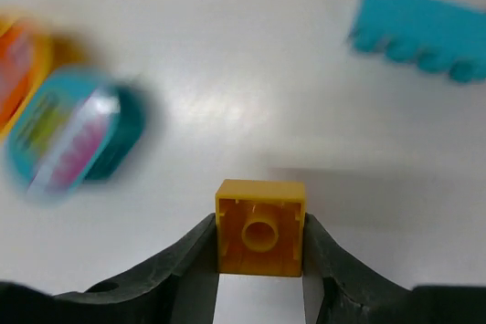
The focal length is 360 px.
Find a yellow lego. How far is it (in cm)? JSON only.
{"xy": [259, 214], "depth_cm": 12.8}
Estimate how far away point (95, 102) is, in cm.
15.1
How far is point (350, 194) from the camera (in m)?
0.177
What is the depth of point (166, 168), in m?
0.180
